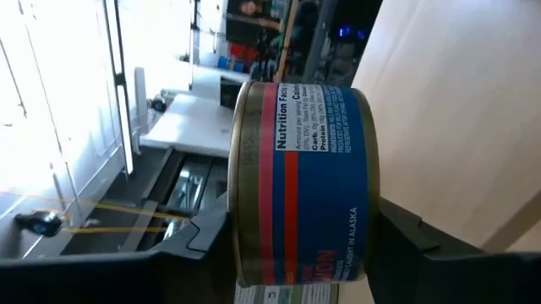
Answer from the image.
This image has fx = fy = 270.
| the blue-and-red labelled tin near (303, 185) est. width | 4.4 cm |
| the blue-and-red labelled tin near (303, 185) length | 6.7 cm |
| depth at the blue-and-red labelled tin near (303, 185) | 7.8 cm |
